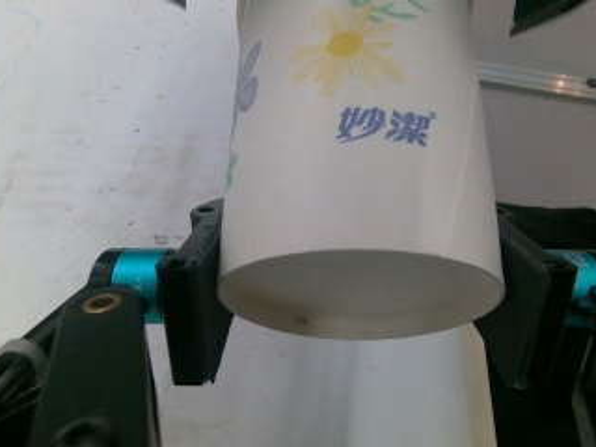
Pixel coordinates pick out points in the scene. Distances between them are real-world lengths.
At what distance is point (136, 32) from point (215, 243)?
0.29 m

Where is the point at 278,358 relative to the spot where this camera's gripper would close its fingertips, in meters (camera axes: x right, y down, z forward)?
(-0.023, 0.058, 0.082)

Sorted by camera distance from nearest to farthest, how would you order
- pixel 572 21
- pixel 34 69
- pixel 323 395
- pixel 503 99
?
1. pixel 323 395
2. pixel 34 69
3. pixel 503 99
4. pixel 572 21

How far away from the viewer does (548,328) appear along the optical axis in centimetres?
7.4

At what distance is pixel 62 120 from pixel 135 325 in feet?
0.83

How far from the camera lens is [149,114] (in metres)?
0.27

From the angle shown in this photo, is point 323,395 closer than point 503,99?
Yes

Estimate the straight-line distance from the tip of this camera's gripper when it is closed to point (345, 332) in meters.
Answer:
0.03

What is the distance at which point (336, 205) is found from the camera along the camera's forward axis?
0.221 feet

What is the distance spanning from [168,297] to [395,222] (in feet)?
0.15

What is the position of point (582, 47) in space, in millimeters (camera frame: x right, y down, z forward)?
(926, -574, 1274)

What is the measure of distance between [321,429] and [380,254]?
144mm

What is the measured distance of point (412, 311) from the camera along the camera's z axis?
0.296 ft

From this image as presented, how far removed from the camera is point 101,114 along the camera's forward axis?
27.1 centimetres

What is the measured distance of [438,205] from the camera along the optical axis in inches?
2.69

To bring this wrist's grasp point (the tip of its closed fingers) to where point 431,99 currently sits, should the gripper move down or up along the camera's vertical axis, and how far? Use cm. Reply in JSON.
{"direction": "up", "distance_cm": 3.0}

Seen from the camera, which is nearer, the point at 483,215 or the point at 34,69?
the point at 483,215

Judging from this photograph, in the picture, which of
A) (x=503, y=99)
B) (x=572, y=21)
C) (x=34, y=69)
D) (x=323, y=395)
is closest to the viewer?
(x=323, y=395)

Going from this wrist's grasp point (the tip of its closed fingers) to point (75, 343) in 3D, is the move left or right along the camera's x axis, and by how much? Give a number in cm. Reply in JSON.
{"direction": "left", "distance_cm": 4.7}

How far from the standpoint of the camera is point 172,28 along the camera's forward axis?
31.7cm

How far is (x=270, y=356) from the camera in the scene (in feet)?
0.64

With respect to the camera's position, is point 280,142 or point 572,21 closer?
point 280,142

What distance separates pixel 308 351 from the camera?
19.7 centimetres

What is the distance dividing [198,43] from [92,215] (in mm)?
158

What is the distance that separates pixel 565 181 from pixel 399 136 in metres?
1.21

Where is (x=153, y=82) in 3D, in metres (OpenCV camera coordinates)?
(-0.101, -0.099, 0.287)

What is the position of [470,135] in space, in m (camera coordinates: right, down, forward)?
(0.033, -0.017, 0.076)
